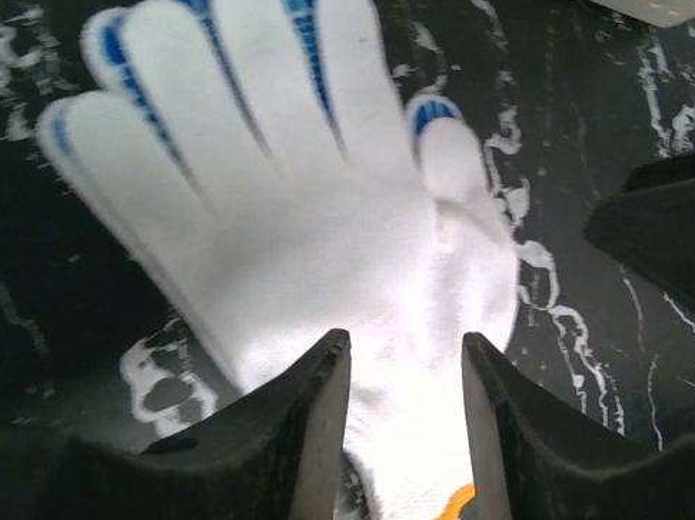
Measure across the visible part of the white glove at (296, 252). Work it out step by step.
Real size ~ 13.8 cm
Opposite edges: (198, 333), (460, 118)
Size in pixels = sqrt((460 - 198)**2 + (333 - 118)**2) = 339 px
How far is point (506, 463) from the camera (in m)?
0.082
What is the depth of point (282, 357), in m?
0.203
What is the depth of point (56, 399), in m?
0.182
